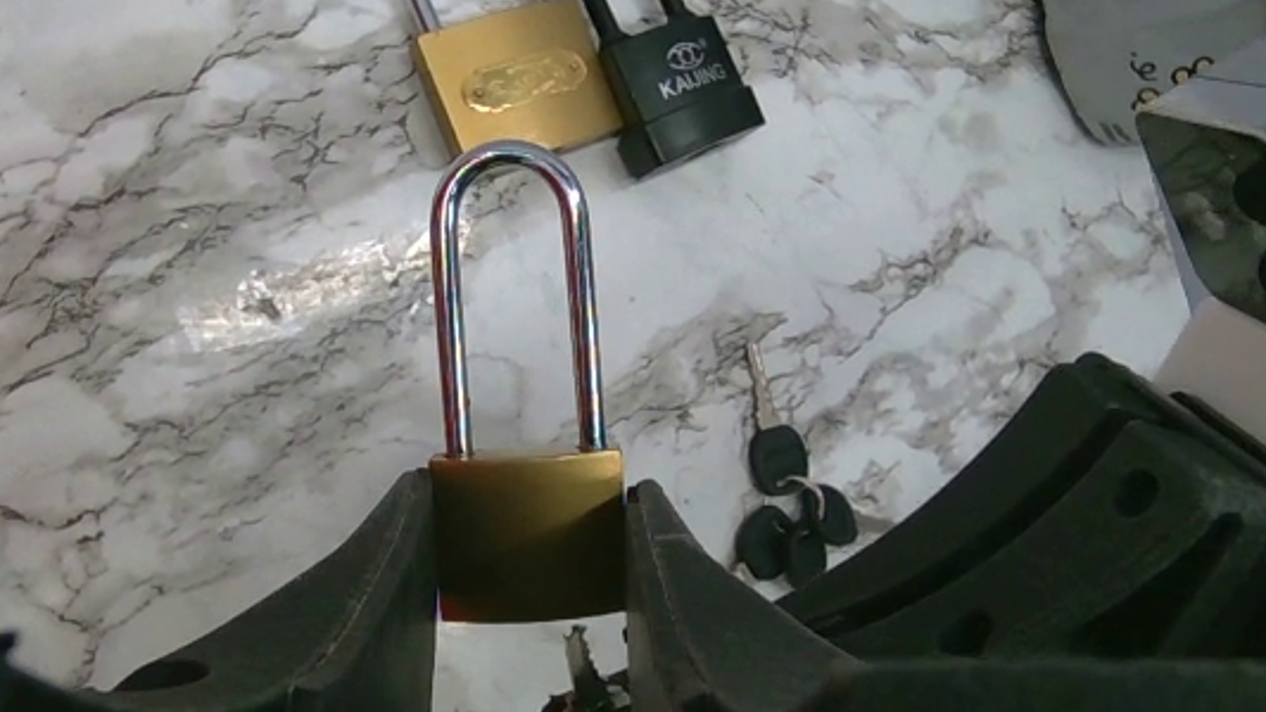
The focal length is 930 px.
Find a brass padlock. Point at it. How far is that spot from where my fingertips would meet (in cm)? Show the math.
Where the fingertips would meet: pixel (536, 501), depth ~ 14.9 cm
Brass padlock: pixel (530, 520), depth ~ 14.0 cm
Ahead = object depth - fingertip depth = 14.0 - 14.9 = -0.9 cm
Right of the fingertips ~ 0.0 cm
Down from the fingertips ~ 0.2 cm
Distance = sqrt(ahead**2 + right**2 + down**2) = sqrt((-0.9)**2 + 0.0**2 + 0.2**2) = 0.9 cm
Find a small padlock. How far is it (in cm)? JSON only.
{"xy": [682, 98], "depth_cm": 34.0}
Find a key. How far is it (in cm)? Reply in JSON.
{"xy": [777, 454], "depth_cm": 37.5}
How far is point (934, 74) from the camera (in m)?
0.45
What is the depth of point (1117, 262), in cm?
50.7
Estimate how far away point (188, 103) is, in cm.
28.3
